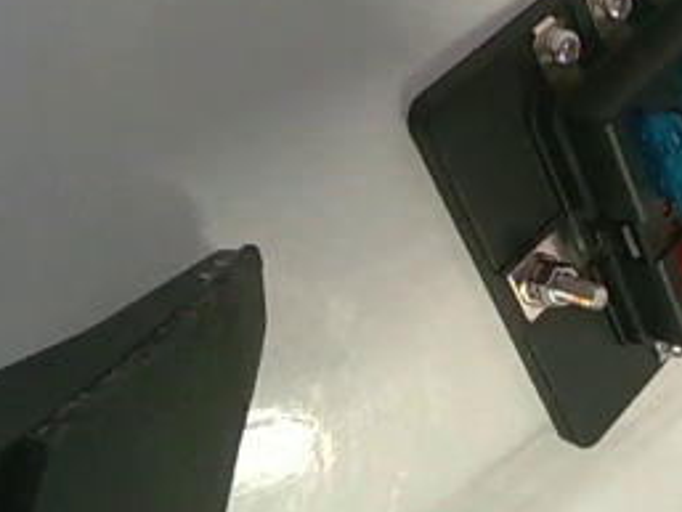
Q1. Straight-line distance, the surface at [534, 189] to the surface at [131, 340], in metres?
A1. 0.099 m

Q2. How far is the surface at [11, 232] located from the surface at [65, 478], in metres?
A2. 0.064 m

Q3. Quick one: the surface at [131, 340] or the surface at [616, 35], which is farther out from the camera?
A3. the surface at [616, 35]

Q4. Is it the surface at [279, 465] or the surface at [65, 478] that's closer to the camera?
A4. the surface at [65, 478]

